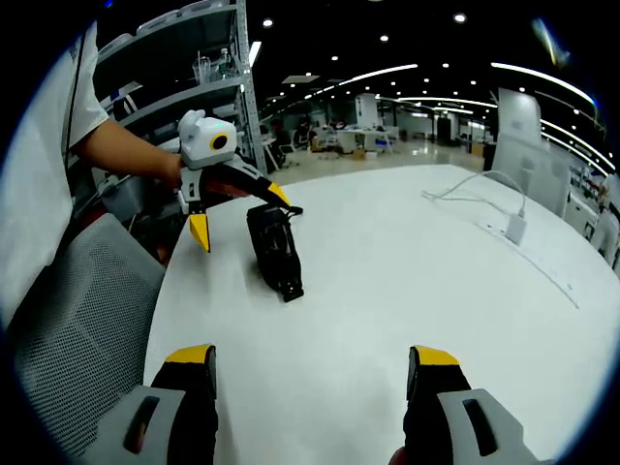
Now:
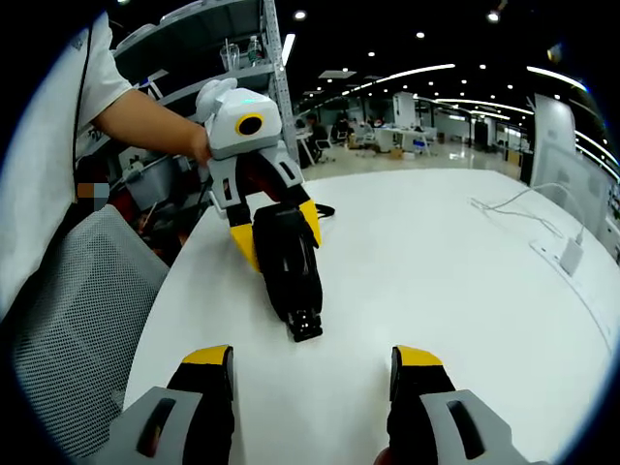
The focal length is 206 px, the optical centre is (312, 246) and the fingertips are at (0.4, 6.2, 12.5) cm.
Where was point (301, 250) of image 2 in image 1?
[283, 236]
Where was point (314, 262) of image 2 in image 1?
[293, 244]
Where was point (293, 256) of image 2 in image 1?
[280, 237]
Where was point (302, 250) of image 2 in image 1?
[284, 236]
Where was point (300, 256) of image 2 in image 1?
[284, 238]
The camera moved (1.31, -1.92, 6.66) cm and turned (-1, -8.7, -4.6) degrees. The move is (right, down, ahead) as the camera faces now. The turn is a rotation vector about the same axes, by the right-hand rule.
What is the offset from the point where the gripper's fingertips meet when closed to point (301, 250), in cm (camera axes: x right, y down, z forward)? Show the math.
In image 1: (283, 236)
Lens distortion: small
Without the rotation = (283, 236) rotated by (1, 8.7, 4.6) degrees = (315, 231)
Disparity in y = 231 - 250 = -19 px
Pixels from centre = 231 - 246 = -15 px
Depth = (focal length * move down - pixels from centre * move ahead) / disparity = (206 * (-1.92) - (-15) * 6.66) / (-19) = (-395.52 - (-99.9)) / (-19) = -295.62 / (-19) = 15.6 cm
Right of the camera = (x - centre x) * depth / focal length = (301 - 312) * 15.6 / 206 = -0.8 cm
Down from the camera = (y - centre y) * depth / focal length = (250 - 246) * 15.6 / 206 = 0.3 cm
From the fingertips = (right, down, depth) - fingertips = (-0.8, 0.3, 15.6) - (0.4, 6.2, 12.5) = (-1.2, -5.9, 3.1) cm
Between the fingers? no
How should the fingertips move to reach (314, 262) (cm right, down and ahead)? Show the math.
In image 1: (293, 244)
Lens distortion: small
Without the rotation = (293, 244) rotated by (1, 8.7, 4.6) degrees = (325, 240)
Disparity in y = 240 - 262 = -22 px
Pixels from centre = 240 - 246 = -6 px
Depth = (focal length * move down - pixels from centre * move ahead) / disparity = (206 * (-1.92) - (-6) * 6.66) / (-22) = (-395.52 - (-39.96)) / (-22) = -355.56 / (-22) = 16.2 cm
Right of the camera = (x - centre x) * depth / focal length = (314 - 312) * 16.2 / 206 = 0.2 cm
Down from the camera = (y - centre y) * depth / focal length = (262 - 246) * 16.2 / 206 = 1.3 cm
From the fingertips = (right, down, depth) - fingertips = (0.2, 1.3, 16.2) - (0.4, 6.2, 12.5) = (-0.2, -4.9, 3.7) cm
Between the fingers? no
